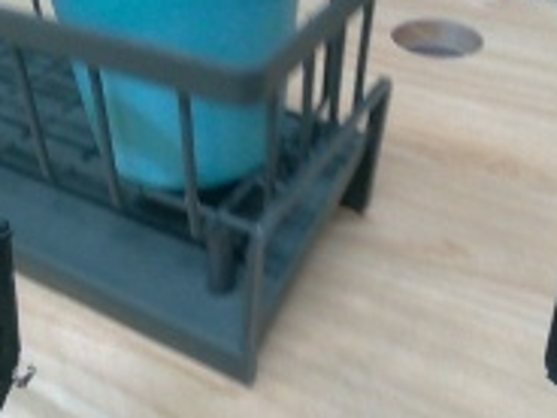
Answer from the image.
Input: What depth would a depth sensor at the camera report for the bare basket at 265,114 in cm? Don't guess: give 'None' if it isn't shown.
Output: None
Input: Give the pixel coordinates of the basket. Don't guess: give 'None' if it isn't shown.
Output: 77,231
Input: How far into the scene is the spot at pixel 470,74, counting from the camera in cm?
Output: About 34.8 cm
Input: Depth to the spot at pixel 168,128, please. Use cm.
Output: About 17.6 cm
